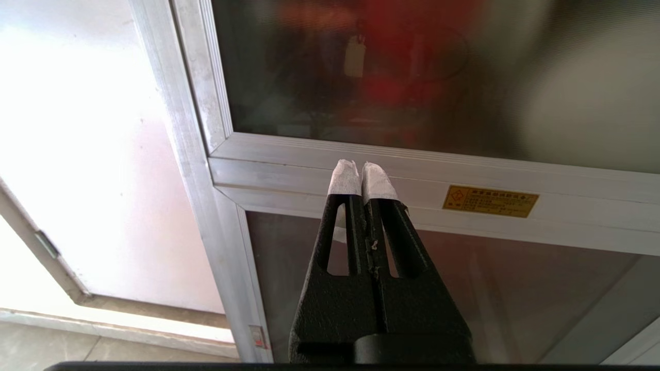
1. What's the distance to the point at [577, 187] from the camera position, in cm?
About 33.6 cm.
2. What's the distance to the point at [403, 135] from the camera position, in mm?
About 331 mm.
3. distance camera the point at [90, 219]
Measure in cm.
About 82.7 cm.
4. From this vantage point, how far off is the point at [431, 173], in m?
About 0.349 m.
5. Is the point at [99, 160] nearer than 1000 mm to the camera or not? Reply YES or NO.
YES.
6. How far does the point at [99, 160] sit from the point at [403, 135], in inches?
About 26.1 in.
